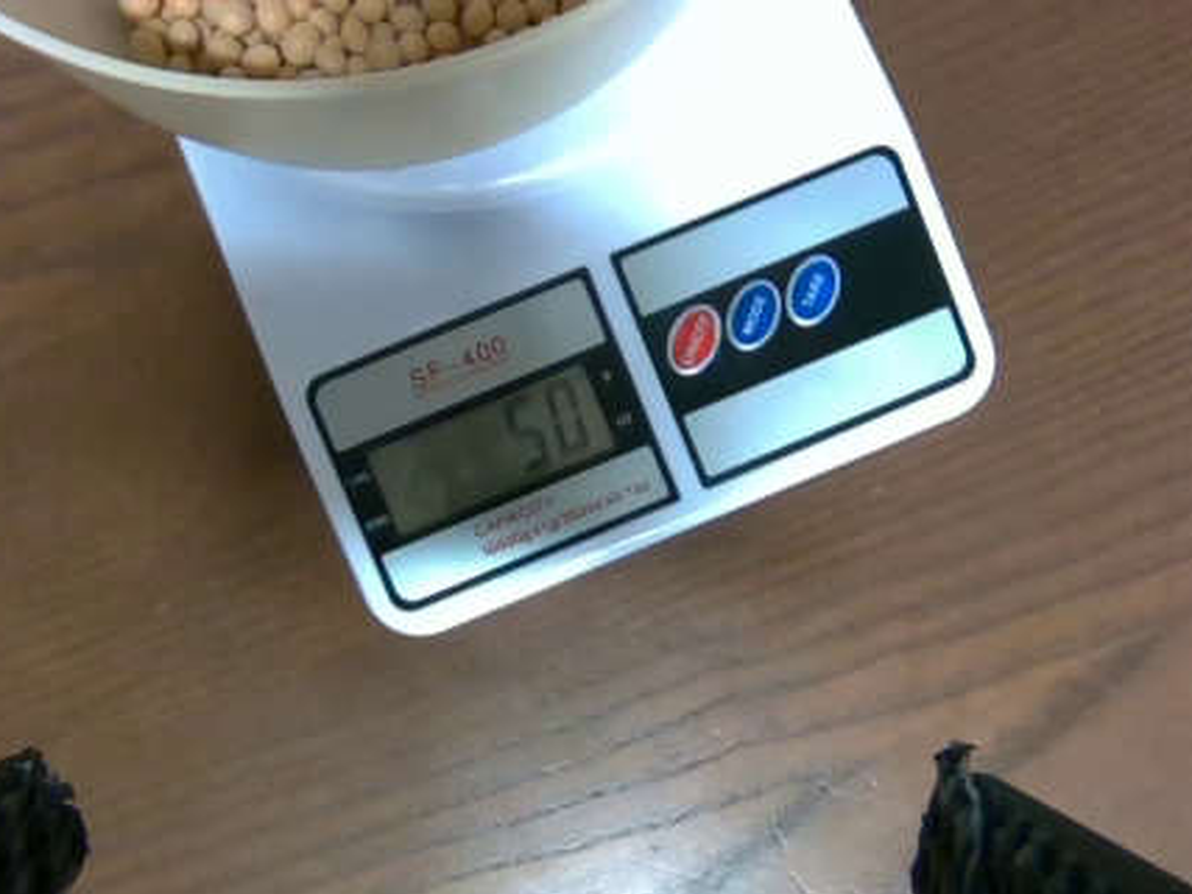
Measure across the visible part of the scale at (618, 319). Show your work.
Actual span ≈ 15.0 cm
Edge pixels: (283, 399), (916, 146)
Span in the image = √((916 - 283)² + (399 - 146)²) = 682 px
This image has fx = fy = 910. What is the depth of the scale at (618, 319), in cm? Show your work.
Depth = focal length × actual span / span in the image = 910 × 15.0 / 682 = 20.0 cm
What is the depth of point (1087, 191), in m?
0.217
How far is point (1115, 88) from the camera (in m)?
0.219
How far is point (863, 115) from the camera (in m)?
0.199
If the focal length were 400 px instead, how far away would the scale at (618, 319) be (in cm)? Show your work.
Depth = focal length × actual span / span in the image = 400 × 15.0 / 682 = 8.8 cm
